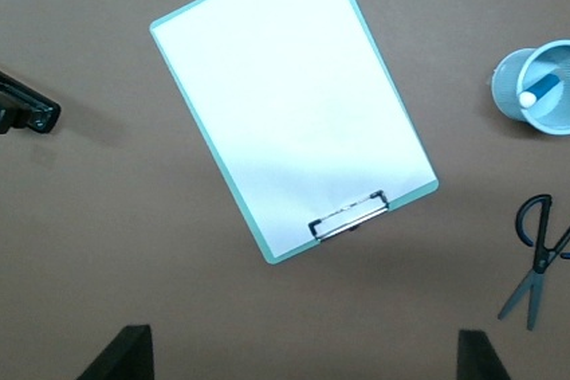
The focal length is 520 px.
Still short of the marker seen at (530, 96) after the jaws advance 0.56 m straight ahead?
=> nope
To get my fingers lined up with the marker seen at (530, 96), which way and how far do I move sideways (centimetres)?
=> 18.4 right
